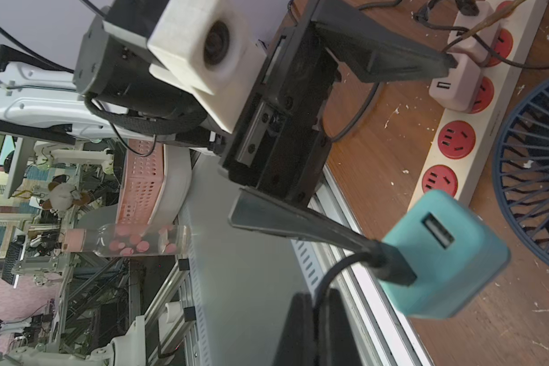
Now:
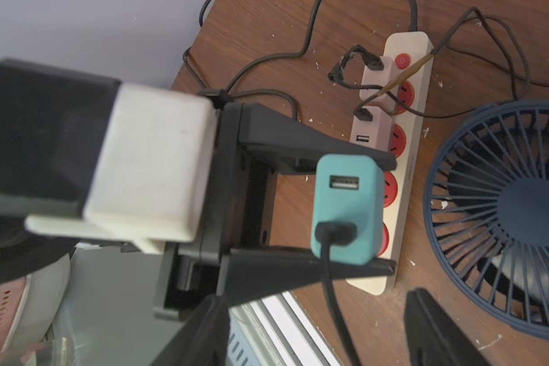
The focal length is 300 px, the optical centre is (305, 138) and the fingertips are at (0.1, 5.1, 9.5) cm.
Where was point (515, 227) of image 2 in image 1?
out of view
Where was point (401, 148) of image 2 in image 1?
[486, 102]
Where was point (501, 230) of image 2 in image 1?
out of view
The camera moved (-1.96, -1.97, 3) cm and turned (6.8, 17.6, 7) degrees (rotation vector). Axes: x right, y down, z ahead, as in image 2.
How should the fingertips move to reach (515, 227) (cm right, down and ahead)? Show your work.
In image 1: out of view, so can't triangulate
Depth by eye ~ 17.3 cm
Right of the camera ~ 12.1 cm
Down from the camera ~ 4.8 cm
From the fingertips = (right, down, depth) - fingertips = (12.1, 4.8, 17.3) - (0.1, 5.1, 9.5) = (12.0, -0.3, 7.8) cm
Would the fingertips close on that exact spot? no
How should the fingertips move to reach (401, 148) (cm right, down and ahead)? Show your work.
In image 1: (486, 102)
Lens distortion: small
With the camera's turn undone = (486, 102) rotated by (-6.8, -17.6, -7) degrees = (373, 126)
Shift in x = 373 - 401 = -28 px
Pixels from centre = 373 - 305 = 68 px
Depth = (focal length * move right - pixels from centre * move ahead) / shift = (300 * (-1.96) - 68 * 3) / (-28) = (-588 - 204) / (-28) = -792 / (-28) = 28.3 cm
Right of the camera = (x - centre x) * depth / focal length = (401 - 305) * 28.3 / 300 = 9.1 cm
Down from the camera = (y - centre y) * depth / focal length = (148 - 138) * 28.3 / 300 = 0.9 cm
From the fingertips = (right, down, depth) - fingertips = (9.1, 0.9, 28.3) - (0.1, 5.1, 9.5) = (9.0, -4.2, 18.8) cm
Would the fingertips close on that exact spot? no
